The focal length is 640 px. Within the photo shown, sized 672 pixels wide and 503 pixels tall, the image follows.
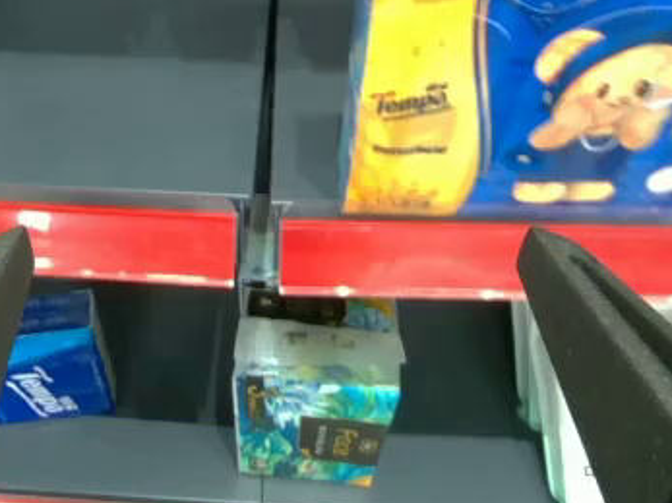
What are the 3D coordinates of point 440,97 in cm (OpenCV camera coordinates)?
(4.1, -6.3, 27.3)

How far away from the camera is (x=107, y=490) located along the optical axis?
0.62 meters

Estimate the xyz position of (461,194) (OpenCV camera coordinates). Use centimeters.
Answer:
(5.8, -2.7, 31.7)

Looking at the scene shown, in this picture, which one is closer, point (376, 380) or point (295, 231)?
point (295, 231)

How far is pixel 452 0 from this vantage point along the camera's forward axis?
0.792 feet

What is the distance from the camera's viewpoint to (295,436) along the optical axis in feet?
1.88

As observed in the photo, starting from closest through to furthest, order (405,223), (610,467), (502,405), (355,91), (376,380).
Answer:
(610,467) → (355,91) → (405,223) → (376,380) → (502,405)

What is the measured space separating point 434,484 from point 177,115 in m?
0.48

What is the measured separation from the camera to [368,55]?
255mm

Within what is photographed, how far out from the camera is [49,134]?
13.67 inches

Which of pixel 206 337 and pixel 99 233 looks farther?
pixel 206 337

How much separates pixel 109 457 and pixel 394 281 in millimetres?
461

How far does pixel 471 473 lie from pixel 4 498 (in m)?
0.48

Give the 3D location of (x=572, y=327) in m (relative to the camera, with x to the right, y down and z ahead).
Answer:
(0.040, 0.014, 0.119)

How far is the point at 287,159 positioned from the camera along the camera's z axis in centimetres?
35.0

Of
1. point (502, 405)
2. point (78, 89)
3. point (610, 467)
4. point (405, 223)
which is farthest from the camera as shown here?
point (502, 405)

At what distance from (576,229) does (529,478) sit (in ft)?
1.42

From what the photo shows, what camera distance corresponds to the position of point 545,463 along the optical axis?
0.69 m

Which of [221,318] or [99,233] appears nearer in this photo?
[99,233]

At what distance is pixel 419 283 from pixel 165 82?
0.20 metres

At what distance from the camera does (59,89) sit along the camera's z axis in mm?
378

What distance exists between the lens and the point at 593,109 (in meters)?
0.29
